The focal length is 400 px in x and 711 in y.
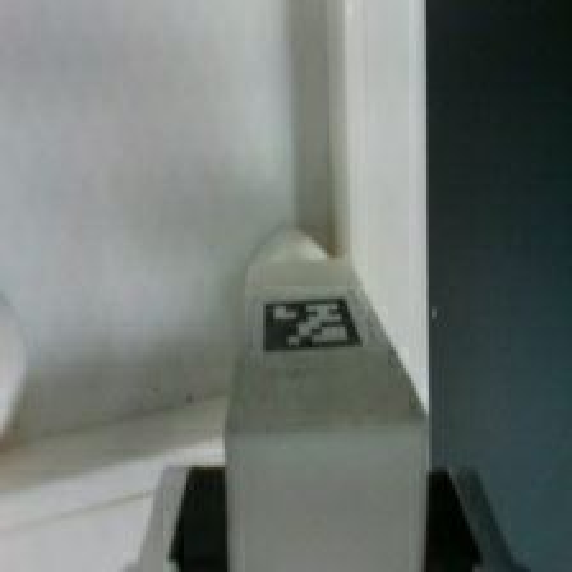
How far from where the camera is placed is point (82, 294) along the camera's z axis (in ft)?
0.484

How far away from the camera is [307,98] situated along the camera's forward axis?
15.2cm

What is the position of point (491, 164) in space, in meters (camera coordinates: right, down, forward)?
(0.084, -0.028, 0.170)

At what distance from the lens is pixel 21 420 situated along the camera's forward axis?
0.148m

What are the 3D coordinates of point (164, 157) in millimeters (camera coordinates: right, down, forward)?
(-46, -25, 147)

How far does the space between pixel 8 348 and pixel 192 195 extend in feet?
0.231

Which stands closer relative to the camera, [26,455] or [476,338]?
[26,455]

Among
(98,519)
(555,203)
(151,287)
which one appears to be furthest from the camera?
(555,203)

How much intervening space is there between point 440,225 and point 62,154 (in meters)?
0.146

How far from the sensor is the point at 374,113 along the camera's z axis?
0.428 ft

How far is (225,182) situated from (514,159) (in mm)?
121

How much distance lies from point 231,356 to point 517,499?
0.138m

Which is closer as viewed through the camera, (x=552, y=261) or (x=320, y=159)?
(x=320, y=159)

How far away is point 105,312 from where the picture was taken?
0.149 meters

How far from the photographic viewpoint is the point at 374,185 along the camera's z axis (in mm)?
133

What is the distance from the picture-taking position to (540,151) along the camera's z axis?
0.566ft

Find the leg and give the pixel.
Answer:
[317, 384]

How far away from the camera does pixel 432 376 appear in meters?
0.175
